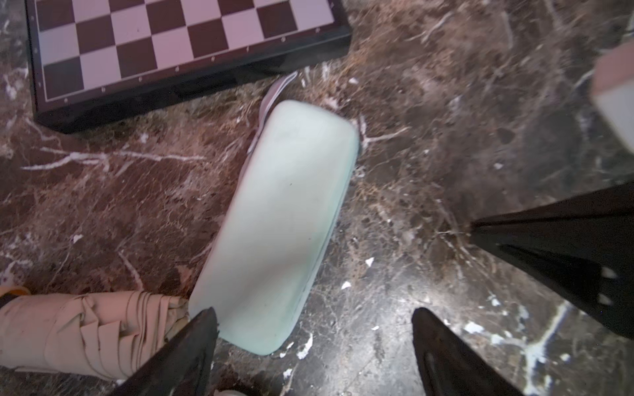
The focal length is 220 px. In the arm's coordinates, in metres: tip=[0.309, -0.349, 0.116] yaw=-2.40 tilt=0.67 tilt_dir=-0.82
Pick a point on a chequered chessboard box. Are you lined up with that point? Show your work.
Chequered chessboard box: at (130, 56)
Spot straight below the gripper: (311, 287)
Gap right in the image: about -0.161 m
Gap up in the image: about 0.181 m
Image right, in the arm's axes = (cos(yaw), sin(yaw)) = (cos(-2.40), sin(-2.40)) = (-0.737, -0.675)
Image up, in the arm's axes = (-sin(yaw), cos(yaw)) = (0.675, -0.737)
Move = gap right * image right + gap up * image up = -0.161 * (-0.737, -0.675) + 0.181 * (0.675, -0.737) = (0.241, -0.025) m
Goal = tip + move = (0.309, -0.349) + (0.241, -0.025) = (0.550, -0.374) m
Length of the move = sqrt(0.241^2 + (-0.025)^2) = 0.242 m
Lined up (within 0.02 m)? 0.242 >= 0.02, so no
